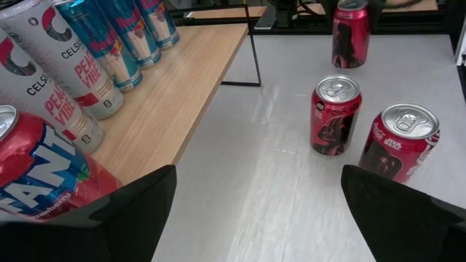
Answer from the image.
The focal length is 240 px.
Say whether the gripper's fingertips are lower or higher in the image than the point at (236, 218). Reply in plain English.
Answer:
The gripper's fingertips are higher in the image.
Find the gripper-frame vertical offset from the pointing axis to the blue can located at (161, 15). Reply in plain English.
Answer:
The up/down move of the end effector in its own frame that lines it up with the blue can located at (161, 15) is 106mm up.
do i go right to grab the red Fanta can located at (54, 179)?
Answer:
No.
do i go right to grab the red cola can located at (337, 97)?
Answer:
Yes.
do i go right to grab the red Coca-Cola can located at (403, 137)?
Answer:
Yes.
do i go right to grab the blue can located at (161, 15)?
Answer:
No.
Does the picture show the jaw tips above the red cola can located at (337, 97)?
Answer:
No.
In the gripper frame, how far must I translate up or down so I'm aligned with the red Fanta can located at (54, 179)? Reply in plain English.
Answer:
To bring the jaws onto the red Fanta can located at (54, 179) vertically in the wrist view, the gripper should travel 29mm down.
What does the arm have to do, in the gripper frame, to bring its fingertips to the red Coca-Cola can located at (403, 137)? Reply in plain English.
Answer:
The TCP reaches the red Coca-Cola can located at (403, 137) after a tool-frame translation of 170mm right, 35mm down and 138mm forward.
